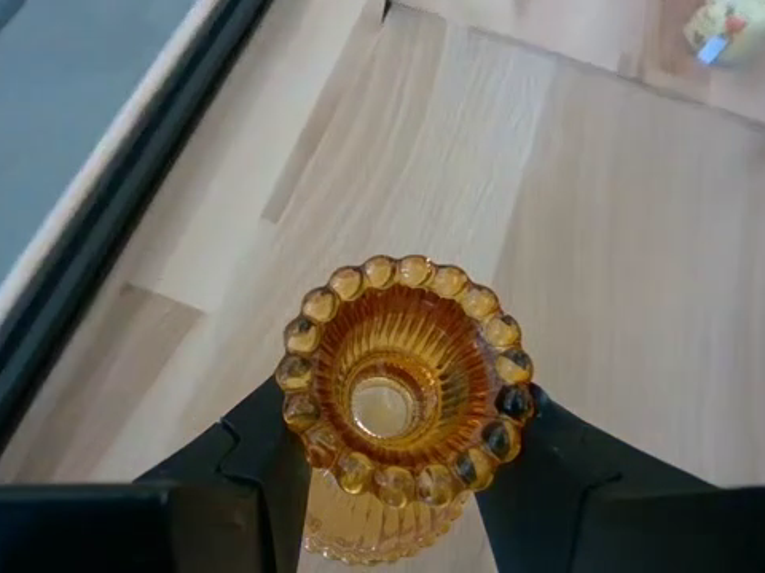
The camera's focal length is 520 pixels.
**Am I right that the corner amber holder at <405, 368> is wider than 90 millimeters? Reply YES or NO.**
NO

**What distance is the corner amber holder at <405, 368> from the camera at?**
94 millimeters

